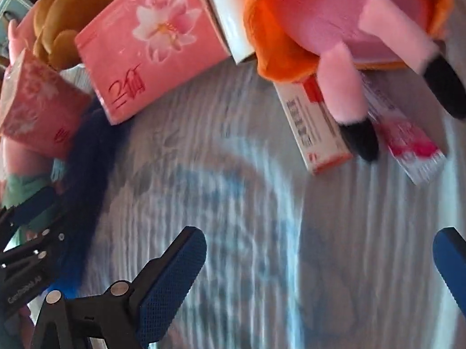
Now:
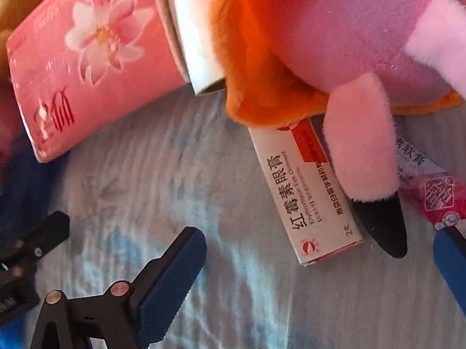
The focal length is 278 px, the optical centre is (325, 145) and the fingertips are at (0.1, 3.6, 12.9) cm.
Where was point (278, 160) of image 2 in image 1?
[293, 102]
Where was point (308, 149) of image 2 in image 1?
[312, 94]
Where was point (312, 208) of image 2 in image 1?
[315, 132]
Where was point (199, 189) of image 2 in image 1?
[241, 129]
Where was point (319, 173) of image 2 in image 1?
[320, 109]
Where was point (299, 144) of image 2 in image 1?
[307, 91]
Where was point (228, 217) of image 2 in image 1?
[261, 145]
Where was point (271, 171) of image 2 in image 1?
[289, 109]
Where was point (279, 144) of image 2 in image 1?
[294, 92]
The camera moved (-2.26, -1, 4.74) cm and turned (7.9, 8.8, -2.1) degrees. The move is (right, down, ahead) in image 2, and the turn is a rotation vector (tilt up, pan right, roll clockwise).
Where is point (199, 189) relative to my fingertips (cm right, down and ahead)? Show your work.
In image 1: (241, 129)
Lens distortion: too large to triangulate
Depth by eye: about 11.7 cm
Right of the camera: about -5.8 cm
Down from the camera: about 2.1 cm
From the fingertips = (right, down, depth) - fingertips = (-5.8, 2.1, 11.7) - (0.1, 3.6, 12.9) = (-5.9, -1.5, -1.2) cm
Between the fingers? no
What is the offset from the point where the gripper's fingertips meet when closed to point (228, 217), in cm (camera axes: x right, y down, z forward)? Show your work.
In image 1: (261, 145)
Lens distortion: too large to triangulate
Depth by eye: about 11.1 cm
Right of the camera: about -4.1 cm
Down from the camera: about 3.1 cm
From the fingertips = (right, down, depth) - fingertips = (-4.1, 3.1, 11.1) - (0.1, 3.6, 12.9) = (-4.2, -0.5, -1.8) cm
Between the fingers? maybe
